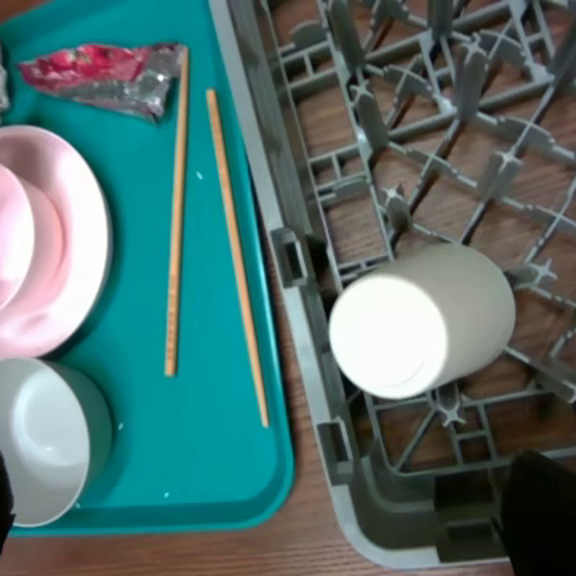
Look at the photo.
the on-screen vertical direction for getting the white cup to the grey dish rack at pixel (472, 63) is up
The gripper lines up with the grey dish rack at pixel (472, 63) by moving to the right.
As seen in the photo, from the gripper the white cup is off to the right.
